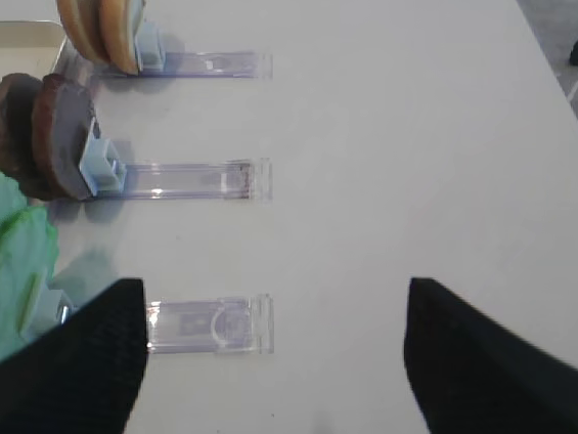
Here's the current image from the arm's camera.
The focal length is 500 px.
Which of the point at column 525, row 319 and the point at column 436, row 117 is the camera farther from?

point at column 436, row 117

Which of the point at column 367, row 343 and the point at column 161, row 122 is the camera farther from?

point at column 161, row 122

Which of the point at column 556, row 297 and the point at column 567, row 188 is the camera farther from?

point at column 567, row 188

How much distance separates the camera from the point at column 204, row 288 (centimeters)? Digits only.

35.1

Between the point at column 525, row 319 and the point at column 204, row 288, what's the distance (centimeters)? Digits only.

21.8

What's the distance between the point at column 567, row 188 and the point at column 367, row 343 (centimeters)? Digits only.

21.3

